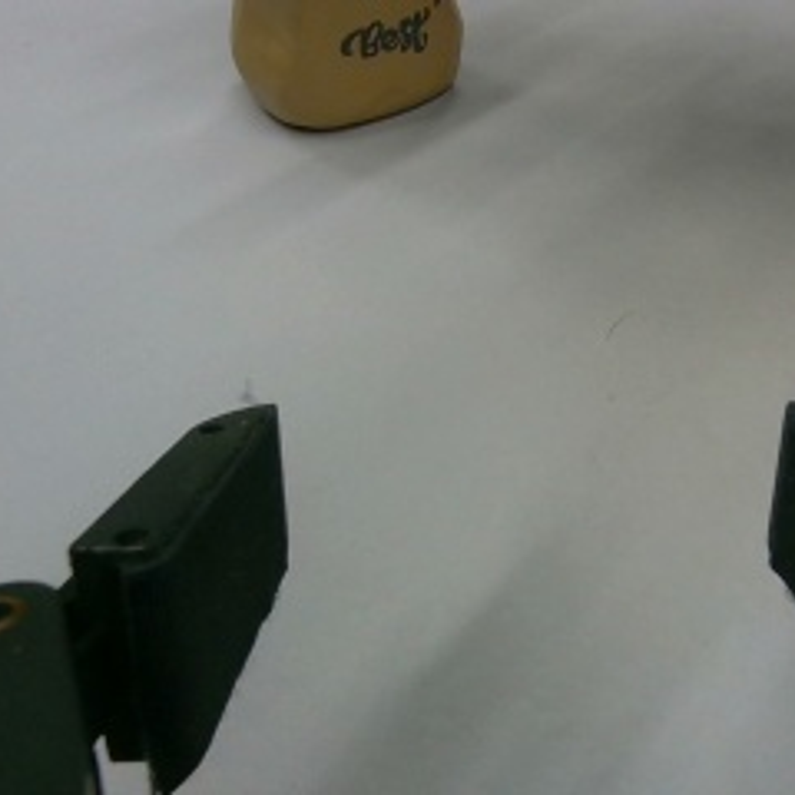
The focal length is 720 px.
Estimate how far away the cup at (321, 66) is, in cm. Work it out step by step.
True size ≈ 7.8 cm
Edge pixels: (240, 66), (458, 66)
Apparent size = 458 − 240 = 218 px
Depth = focal length × true size / apparent size = 720 × 7.8 / 218 = 25.8 cm
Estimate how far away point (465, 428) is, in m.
0.18
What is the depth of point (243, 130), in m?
0.26
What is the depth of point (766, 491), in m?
0.17
